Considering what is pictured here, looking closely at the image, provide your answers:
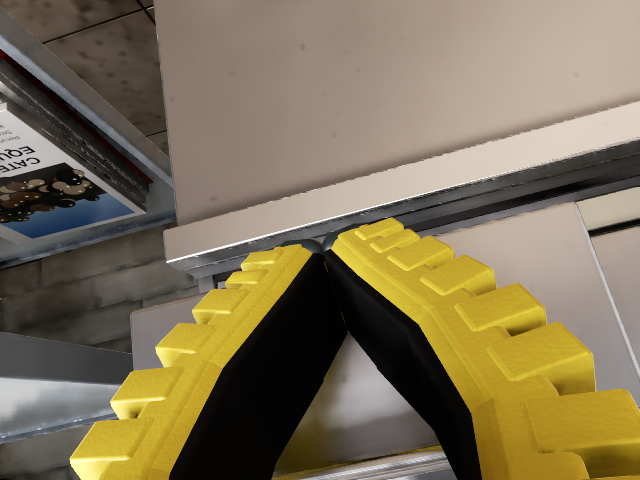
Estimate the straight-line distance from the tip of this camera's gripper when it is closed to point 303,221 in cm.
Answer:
13.7

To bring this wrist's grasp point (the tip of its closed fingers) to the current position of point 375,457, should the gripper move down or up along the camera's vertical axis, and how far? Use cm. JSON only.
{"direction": "down", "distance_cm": 3.7}

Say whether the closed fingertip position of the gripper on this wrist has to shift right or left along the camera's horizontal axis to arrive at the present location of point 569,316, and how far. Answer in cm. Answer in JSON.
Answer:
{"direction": "right", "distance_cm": 5.9}

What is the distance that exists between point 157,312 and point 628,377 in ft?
0.420

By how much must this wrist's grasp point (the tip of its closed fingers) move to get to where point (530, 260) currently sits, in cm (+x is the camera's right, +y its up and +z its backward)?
(5.2, 0.6, -0.2)

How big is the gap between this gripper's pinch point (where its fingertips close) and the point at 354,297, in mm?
23

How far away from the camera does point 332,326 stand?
0.436 ft

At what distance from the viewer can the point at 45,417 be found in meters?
0.708

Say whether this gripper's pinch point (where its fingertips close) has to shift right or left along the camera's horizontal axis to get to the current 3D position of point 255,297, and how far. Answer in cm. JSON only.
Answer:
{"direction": "left", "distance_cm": 1.8}

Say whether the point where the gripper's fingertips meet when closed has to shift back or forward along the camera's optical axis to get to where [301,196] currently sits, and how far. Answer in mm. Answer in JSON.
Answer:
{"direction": "forward", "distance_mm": 140}

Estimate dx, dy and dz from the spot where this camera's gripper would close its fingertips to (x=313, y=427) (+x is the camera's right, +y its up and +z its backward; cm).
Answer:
(-0.6, -3.8, -0.1)

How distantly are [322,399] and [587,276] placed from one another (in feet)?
0.249

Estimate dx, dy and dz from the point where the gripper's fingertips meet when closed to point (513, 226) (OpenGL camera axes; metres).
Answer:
(0.048, 0.015, -0.005)

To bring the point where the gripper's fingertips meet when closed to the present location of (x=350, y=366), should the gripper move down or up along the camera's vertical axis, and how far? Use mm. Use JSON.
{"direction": "down", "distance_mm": 23}

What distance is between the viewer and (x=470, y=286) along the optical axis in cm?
9.7

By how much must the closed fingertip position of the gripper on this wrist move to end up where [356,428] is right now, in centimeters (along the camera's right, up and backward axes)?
(0.5, -3.7, 0.1)

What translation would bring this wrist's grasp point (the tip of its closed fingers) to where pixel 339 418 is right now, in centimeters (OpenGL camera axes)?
(0.1, -3.5, -0.1)

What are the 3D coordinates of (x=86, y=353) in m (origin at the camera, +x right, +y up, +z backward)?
(-0.209, -0.102, -0.478)

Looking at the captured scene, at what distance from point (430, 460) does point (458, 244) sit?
0.058 metres

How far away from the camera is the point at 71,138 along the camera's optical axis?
598 millimetres
